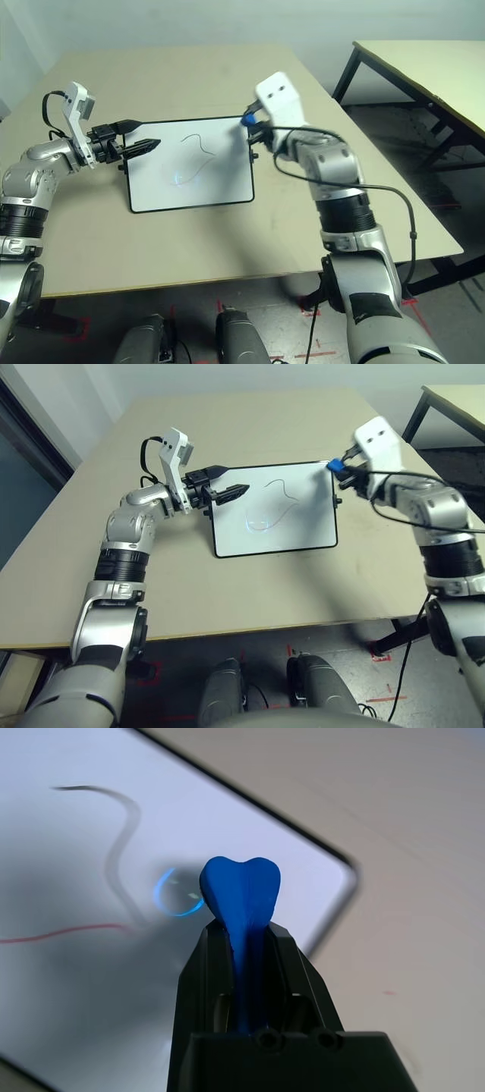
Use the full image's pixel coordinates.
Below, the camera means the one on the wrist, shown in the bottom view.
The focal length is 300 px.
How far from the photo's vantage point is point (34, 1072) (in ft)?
0.60

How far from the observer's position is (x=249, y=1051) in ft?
0.20

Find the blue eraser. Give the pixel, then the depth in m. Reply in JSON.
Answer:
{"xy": [241, 891], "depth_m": 0.127}

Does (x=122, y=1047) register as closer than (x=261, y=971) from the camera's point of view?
No

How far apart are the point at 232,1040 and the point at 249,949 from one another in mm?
57

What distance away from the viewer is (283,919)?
0.21 m

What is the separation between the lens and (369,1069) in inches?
2.39

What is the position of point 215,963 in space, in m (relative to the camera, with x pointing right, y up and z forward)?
(-0.007, -0.017, 0.095)

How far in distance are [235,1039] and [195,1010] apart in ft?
0.07

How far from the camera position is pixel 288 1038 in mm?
65

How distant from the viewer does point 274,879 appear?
13.3 centimetres

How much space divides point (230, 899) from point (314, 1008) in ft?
0.19

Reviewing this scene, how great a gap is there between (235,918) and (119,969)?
0.12 m

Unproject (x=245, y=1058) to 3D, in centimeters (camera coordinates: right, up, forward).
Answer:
(0.2, -3.0, 6.1)

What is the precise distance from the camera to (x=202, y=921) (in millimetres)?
208

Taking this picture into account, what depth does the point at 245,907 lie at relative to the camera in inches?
4.91

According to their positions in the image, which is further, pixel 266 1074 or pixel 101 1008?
pixel 101 1008
